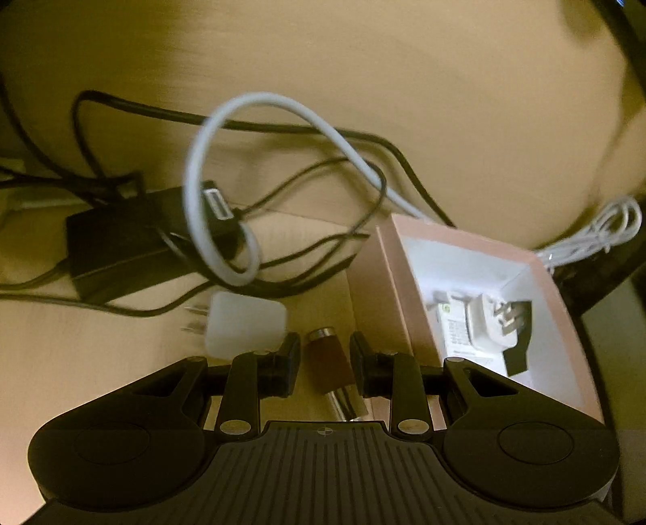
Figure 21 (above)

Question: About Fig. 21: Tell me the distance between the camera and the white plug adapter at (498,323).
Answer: The depth is 0.20 m.

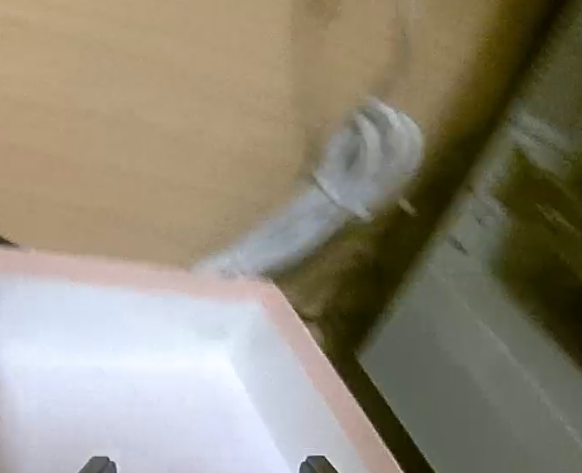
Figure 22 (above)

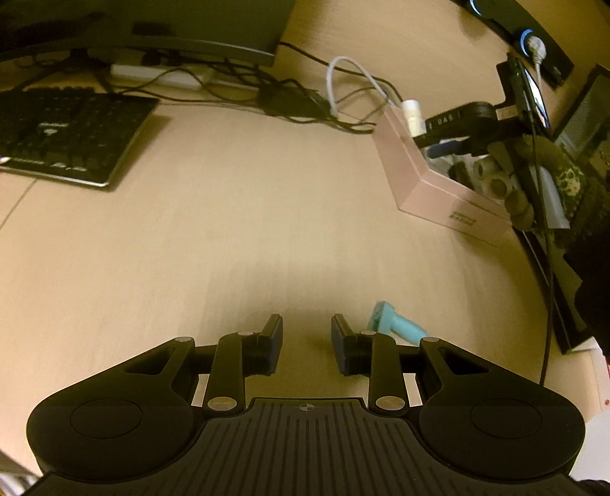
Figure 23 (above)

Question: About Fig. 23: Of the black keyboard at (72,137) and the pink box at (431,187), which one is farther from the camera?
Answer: The pink box is deeper.

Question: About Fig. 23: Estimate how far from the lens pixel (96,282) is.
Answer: 0.17 m from the camera.

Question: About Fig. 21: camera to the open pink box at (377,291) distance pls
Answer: Maybe 0.20 m.

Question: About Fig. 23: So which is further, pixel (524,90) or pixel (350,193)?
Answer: Pixel (350,193) is more distant.

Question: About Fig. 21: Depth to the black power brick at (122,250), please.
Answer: Depth: 0.15 m.

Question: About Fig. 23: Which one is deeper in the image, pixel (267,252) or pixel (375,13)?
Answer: It would be pixel (375,13).

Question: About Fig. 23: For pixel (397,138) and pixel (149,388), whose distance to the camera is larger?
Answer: Pixel (397,138) is the farther one.

